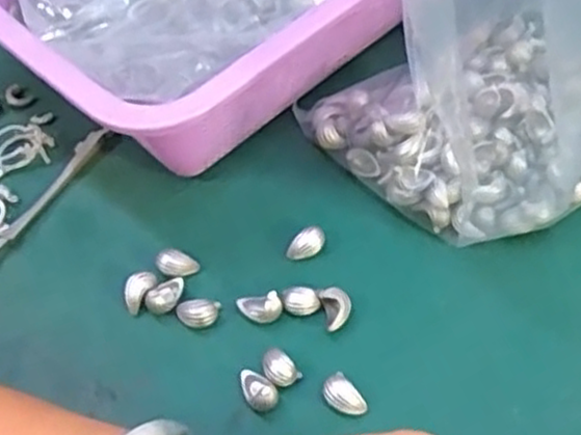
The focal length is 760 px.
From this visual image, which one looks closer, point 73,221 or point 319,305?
point 319,305

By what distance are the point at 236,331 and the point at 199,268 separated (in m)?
0.04

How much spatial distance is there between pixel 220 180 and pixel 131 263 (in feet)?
0.21

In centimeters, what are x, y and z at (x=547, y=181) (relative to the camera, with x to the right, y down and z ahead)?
(11.9, -1.7, 35.1)

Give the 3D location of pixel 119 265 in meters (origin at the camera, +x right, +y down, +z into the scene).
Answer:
(-0.083, 0.023, 0.370)

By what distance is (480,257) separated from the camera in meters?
0.36

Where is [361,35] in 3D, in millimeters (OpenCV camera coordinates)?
(39, -100, 418)

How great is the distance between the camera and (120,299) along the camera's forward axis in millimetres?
359

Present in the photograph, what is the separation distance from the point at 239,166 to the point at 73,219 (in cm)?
8.9

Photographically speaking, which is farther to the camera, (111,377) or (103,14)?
(103,14)

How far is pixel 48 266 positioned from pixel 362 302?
0.15 meters

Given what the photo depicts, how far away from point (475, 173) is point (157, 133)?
149 mm

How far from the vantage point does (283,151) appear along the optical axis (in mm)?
410

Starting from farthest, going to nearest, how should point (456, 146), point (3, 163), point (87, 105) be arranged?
point (3, 163) → point (456, 146) → point (87, 105)

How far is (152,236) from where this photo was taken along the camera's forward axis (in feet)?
1.25

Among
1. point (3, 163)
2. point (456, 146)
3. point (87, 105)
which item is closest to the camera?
point (87, 105)

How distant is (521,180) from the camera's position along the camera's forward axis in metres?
0.36

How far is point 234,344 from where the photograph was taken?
1.124ft

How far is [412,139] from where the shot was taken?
1.220ft

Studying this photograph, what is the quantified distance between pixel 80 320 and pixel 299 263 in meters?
0.10

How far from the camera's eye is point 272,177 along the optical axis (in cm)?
39.9

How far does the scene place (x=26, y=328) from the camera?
13.97 inches

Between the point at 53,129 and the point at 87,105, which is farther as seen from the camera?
the point at 53,129
